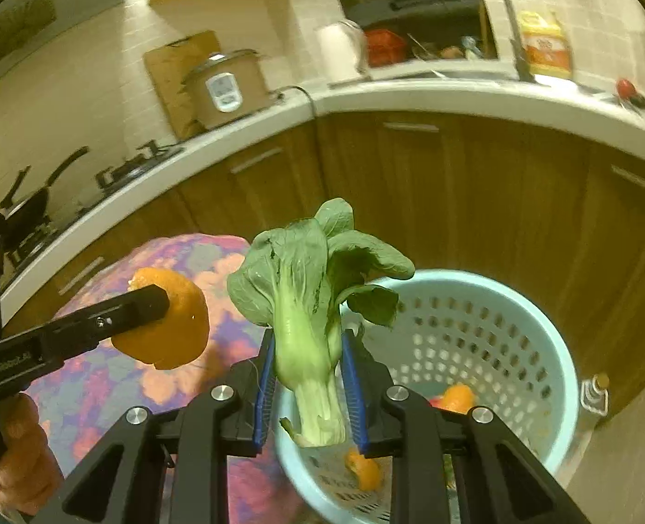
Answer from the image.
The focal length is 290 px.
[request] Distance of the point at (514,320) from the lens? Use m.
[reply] 0.244 meters.
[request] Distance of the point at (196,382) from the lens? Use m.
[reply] 0.201 meters.
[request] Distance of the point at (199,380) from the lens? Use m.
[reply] 0.202 meters.
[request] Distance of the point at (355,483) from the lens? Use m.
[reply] 0.264 meters.
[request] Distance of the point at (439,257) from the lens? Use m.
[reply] 0.729 meters.
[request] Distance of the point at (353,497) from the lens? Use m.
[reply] 0.192 meters.
